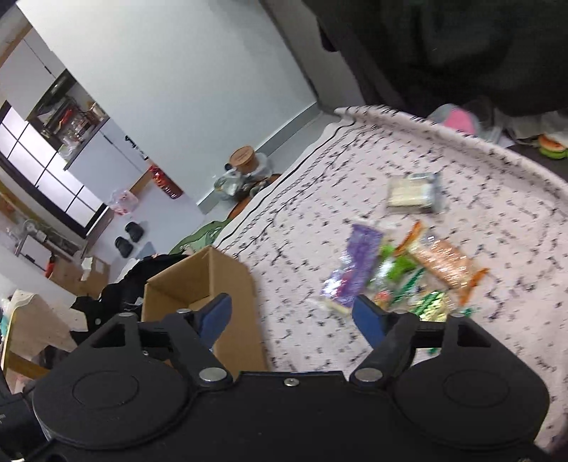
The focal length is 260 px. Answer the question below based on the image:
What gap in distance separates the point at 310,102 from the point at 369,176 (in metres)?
1.259

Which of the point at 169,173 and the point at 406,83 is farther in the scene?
the point at 169,173

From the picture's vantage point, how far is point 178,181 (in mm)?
1294

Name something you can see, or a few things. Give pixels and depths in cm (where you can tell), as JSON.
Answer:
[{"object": "clear-wrapped cracker pack", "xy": [412, 194]}, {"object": "purple wrapper", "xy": [355, 267], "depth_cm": 30.0}, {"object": "patterned cloth", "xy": [497, 199], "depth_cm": 26.5}]

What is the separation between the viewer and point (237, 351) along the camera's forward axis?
10.78 inches

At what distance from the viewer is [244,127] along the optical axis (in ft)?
4.359

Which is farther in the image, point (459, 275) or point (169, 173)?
point (169, 173)

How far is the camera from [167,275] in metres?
0.371

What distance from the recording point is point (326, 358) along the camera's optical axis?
28.6 cm

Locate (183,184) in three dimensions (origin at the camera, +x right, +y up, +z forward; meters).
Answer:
(-0.581, 0.262, 1.321)

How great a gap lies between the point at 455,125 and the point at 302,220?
28.2cm

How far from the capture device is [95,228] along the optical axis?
8.110ft

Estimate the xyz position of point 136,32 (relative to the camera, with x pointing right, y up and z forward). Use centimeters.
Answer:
(-69.2, 89.2, 76.2)

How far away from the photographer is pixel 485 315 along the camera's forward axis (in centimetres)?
21.7

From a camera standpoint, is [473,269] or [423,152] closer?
[473,269]

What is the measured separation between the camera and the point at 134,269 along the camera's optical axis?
1.056 meters

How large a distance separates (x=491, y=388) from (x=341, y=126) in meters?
0.519

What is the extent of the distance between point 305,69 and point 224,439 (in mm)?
1562
